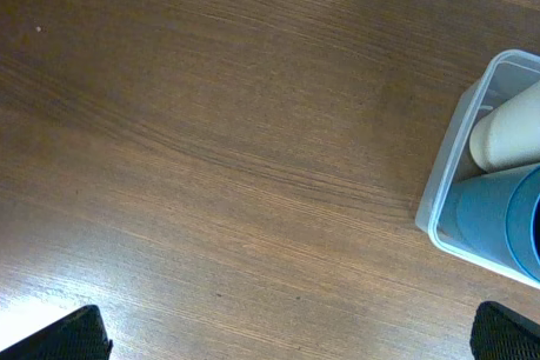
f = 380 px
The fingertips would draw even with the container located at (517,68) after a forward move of 0.272 metres.
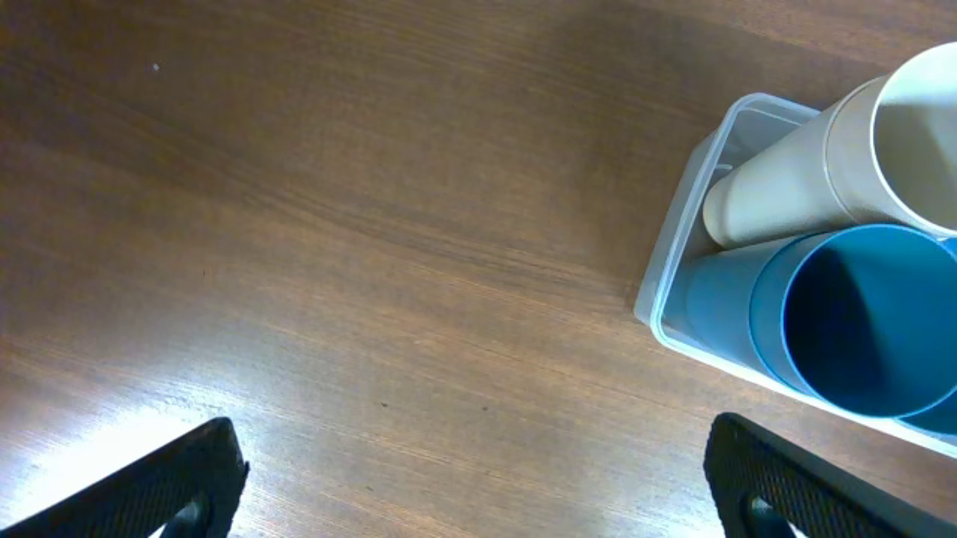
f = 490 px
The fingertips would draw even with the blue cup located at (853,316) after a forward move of 0.175 metres.
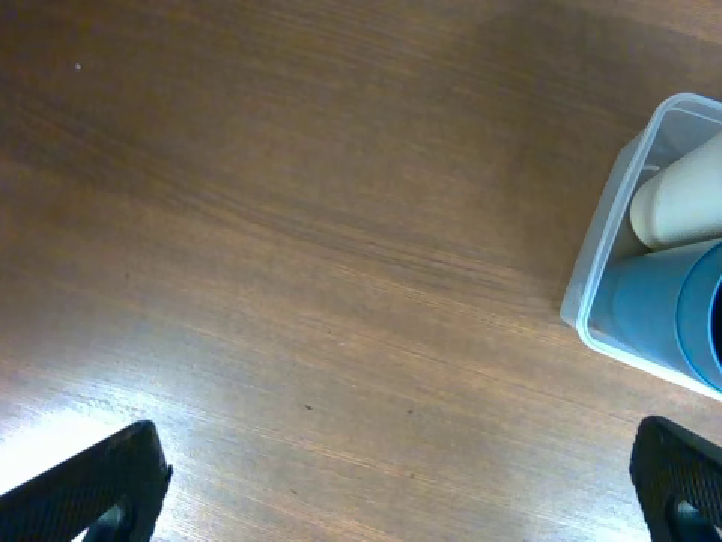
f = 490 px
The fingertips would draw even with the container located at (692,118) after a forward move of 0.270 metres.
